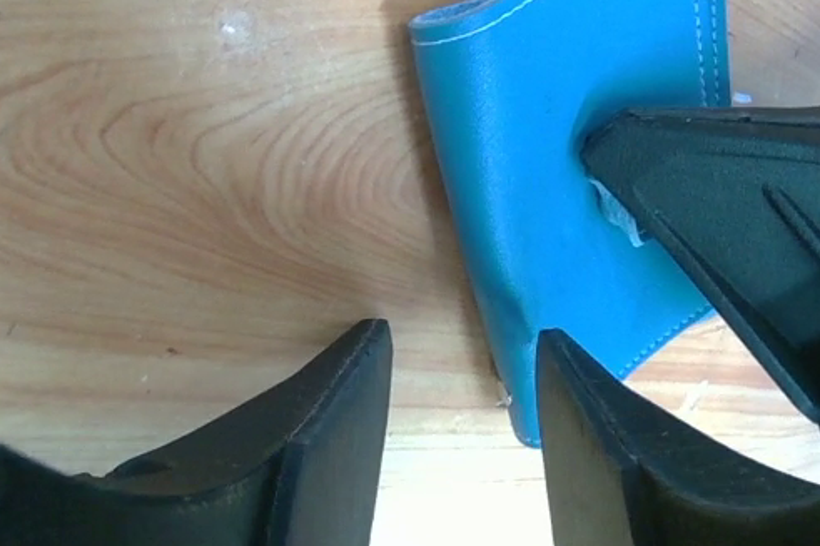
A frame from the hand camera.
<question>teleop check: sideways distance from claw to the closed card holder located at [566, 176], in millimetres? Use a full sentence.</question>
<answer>The left/right displacement of the closed card holder located at [566, 176] relative to the tool tip is 24 millimetres right.</answer>
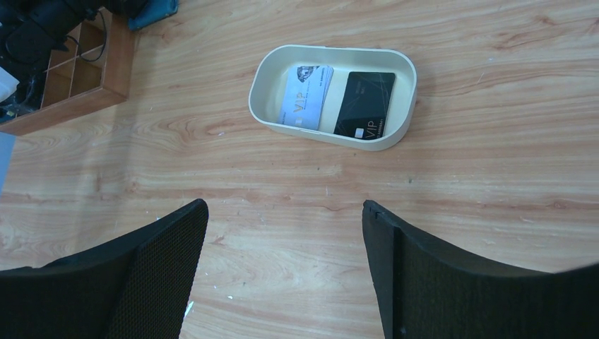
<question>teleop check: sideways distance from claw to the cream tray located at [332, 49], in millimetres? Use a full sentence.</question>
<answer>The left/right displacement of the cream tray located at [332, 49] relative to the tool tip is 46 millimetres right.</answer>
